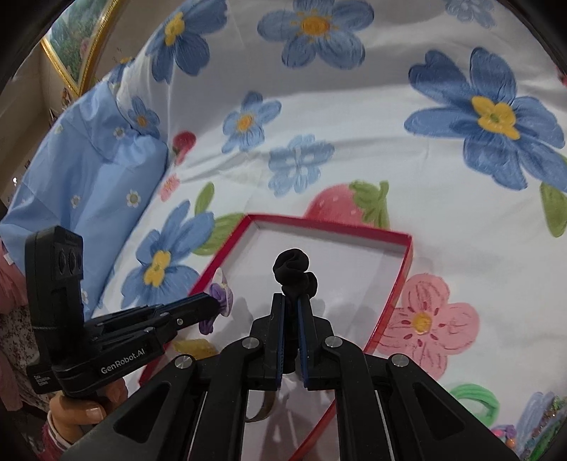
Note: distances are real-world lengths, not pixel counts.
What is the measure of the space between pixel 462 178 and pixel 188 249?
0.38 m

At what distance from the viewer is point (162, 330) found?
12.1cm

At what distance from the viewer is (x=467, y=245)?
0.13 metres

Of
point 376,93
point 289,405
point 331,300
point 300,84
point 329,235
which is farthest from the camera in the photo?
point 300,84

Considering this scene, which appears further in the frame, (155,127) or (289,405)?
(155,127)

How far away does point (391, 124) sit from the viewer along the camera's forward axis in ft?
0.77

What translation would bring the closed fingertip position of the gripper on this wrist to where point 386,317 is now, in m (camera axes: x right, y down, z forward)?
(0.067, 0.015, 0.005)

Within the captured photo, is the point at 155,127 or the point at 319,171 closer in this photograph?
the point at 319,171

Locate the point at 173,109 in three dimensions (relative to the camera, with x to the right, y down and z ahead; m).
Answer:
(-0.286, -0.336, 0.416)

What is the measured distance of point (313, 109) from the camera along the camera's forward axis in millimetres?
303

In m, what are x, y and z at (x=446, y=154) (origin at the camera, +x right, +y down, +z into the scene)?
(0.175, -0.098, 0.180)

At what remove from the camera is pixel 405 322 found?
13.8cm

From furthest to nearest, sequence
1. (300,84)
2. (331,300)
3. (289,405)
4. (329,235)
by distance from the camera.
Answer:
(300,84) > (329,235) > (331,300) > (289,405)

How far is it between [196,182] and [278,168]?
209mm

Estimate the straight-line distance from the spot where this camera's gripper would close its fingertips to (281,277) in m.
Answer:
0.02

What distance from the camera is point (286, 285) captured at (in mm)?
129

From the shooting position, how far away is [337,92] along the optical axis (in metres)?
0.28

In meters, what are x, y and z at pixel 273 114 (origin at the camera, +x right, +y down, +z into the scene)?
(-0.026, -0.228, 0.336)

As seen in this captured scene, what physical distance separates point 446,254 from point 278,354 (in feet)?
0.50

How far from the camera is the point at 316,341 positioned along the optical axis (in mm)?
81

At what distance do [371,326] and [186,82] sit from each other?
0.54 metres

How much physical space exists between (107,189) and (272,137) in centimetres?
51.2

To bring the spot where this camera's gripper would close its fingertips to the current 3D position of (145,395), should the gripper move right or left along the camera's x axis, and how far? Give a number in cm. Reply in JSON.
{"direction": "left", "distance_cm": 4.7}

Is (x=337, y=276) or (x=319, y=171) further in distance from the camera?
(x=319, y=171)

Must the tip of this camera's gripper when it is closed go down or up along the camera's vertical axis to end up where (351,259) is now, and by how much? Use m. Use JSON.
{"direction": "up", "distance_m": 0.022}

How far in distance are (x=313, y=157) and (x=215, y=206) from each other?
0.18 meters

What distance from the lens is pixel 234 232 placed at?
0.28 metres
